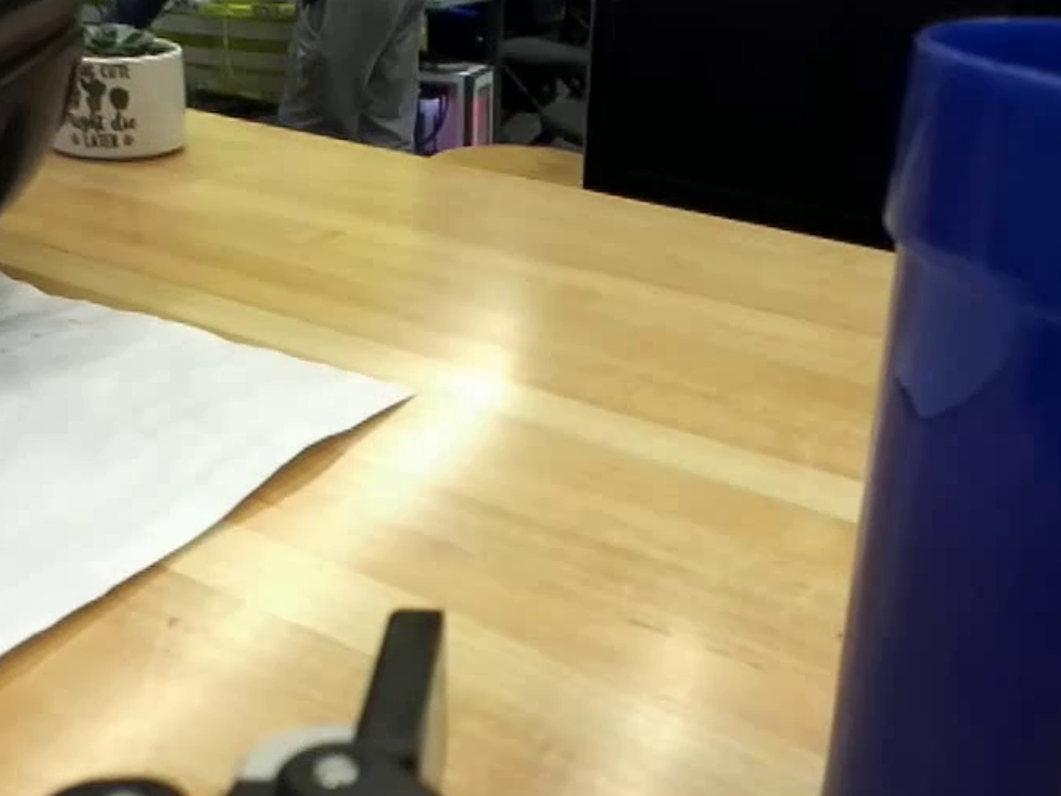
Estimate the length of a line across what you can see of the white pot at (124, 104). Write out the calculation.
Actual span ≈ 5.7 cm
Edges: (120, 57), (120, 159)
Apparent span = 159 - 57 = 102 px
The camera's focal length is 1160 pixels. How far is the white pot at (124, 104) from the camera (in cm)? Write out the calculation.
Depth = focal length × actual span / apparent span = 1160 × 5.7 / 102 = 64.8 cm
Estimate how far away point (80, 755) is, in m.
0.245
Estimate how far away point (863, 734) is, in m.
0.210
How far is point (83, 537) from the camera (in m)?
0.314
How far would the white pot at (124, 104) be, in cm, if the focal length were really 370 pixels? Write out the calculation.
Depth = focal length × actual span / apparent span = 370 × 5.7 / 102 = 20.7 cm
